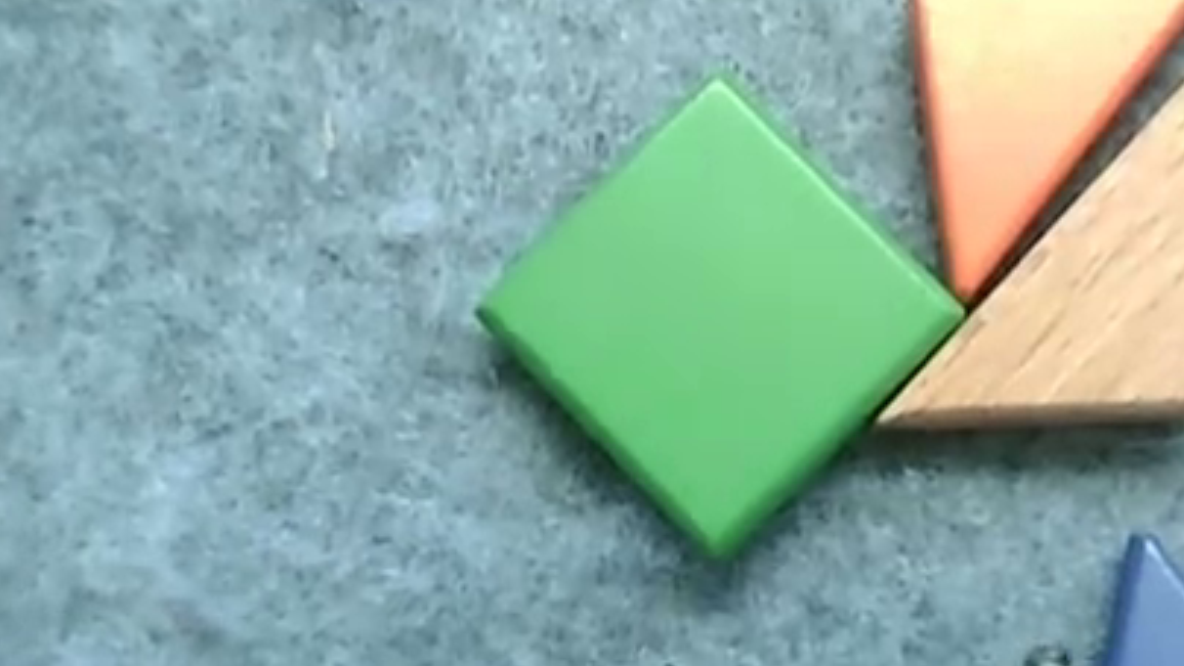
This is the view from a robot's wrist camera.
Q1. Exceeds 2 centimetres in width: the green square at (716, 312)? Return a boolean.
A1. true

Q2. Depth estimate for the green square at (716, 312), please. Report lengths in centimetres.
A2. Maybe 12.9 centimetres.

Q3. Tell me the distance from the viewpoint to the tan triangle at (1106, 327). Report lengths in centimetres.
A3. It's roughly 12.9 centimetres from the lens.

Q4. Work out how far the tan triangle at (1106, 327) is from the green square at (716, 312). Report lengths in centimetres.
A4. roughly 3.8 centimetres

